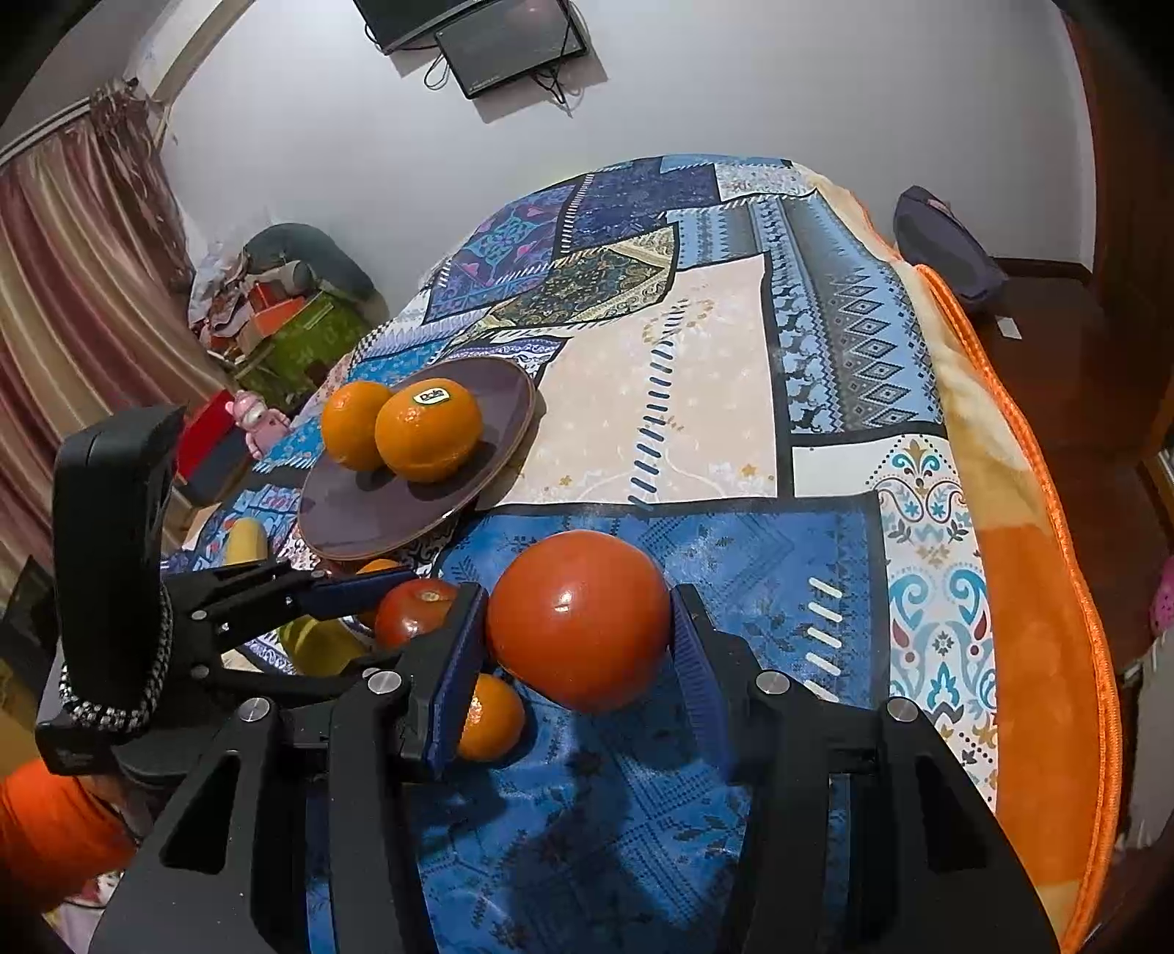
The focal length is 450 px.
Would shoving the pink toy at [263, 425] leftward bring it closer to the middle of the picture?
[1] yes [2] no
Answer: 2
Once the photo is flipped left to right, which side of the frame holds the dark brown round plate at [352, 514], right or left?
[1] right [2] left
Answer: 1
If a point cloud filter discards everything beyond a cutoff distance, which of the orange at [430, 425] or the pink toy could survive while the other is cut?
[1] the orange [2] the pink toy
Answer: 1
